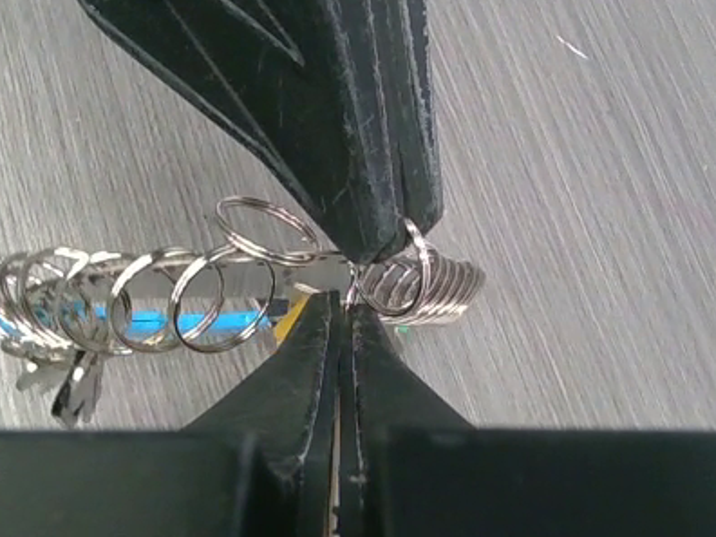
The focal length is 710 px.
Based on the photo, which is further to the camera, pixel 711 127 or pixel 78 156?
pixel 711 127

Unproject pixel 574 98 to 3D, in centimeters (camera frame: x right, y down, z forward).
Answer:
(12.8, -10.1, 41.6)

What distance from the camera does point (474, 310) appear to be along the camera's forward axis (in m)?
0.363

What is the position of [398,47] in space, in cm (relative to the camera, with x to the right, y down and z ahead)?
(0.7, -3.7, 11.8)

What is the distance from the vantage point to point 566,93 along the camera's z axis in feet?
1.363

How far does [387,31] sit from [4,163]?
10.01 inches

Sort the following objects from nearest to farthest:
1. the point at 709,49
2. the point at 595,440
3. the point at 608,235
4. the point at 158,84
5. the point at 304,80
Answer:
the point at 595,440 < the point at 304,80 < the point at 158,84 < the point at 608,235 < the point at 709,49

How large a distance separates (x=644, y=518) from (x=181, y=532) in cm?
2.1

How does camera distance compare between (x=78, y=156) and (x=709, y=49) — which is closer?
(x=78, y=156)

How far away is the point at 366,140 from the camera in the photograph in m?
0.118

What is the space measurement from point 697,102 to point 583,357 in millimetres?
193

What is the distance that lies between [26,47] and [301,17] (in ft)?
0.876

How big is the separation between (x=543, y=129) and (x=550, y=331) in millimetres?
117

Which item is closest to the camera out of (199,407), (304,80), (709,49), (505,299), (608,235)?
(304,80)

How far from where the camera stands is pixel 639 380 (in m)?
0.382

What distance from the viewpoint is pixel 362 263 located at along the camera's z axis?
0.436 feet

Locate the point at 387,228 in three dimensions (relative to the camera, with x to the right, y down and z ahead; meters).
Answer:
(0.005, -0.007, 0.126)

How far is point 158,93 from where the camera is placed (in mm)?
340

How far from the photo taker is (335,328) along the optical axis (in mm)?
126

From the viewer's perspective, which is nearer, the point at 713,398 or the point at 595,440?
the point at 595,440

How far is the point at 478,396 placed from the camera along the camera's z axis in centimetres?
35.3

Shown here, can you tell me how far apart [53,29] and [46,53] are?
0.013 m

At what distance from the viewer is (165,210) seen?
328 millimetres
